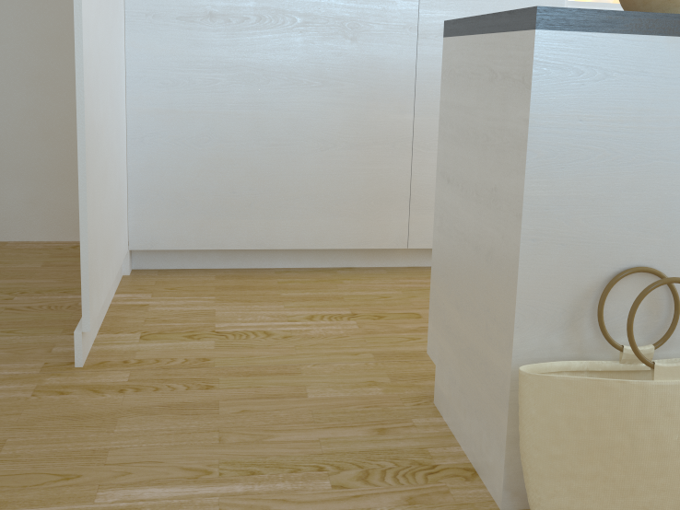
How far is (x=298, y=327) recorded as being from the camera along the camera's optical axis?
8.64 ft

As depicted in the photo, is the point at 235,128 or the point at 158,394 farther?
the point at 235,128

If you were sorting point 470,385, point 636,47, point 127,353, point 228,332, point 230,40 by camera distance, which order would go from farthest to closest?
point 230,40 > point 228,332 > point 127,353 > point 470,385 > point 636,47

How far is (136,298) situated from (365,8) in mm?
1371

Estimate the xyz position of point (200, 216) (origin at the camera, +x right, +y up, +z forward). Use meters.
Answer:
(-0.54, 0.15, 3.18)

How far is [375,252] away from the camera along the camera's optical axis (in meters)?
3.41

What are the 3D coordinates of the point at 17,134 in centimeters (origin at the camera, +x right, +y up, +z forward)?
(-140, 52, 359)

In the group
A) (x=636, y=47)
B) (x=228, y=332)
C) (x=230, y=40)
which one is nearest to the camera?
(x=636, y=47)

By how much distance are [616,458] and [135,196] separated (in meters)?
2.19

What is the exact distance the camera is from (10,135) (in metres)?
3.59

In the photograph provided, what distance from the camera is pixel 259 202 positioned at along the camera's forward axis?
3.20 m

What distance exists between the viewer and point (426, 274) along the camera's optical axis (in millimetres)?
3322

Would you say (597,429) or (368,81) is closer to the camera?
(597,429)

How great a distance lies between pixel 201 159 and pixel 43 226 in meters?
1.00

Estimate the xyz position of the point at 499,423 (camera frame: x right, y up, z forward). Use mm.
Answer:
(311, -328, 1590)

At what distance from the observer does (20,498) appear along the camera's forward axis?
5.28 ft

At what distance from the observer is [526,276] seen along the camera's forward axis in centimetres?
148

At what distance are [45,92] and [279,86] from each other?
114 centimetres

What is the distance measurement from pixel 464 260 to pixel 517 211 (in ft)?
1.12

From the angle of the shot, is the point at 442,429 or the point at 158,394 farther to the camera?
the point at 158,394

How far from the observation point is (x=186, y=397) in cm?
208

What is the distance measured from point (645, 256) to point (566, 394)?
1.04 ft

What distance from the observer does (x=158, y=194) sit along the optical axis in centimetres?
314
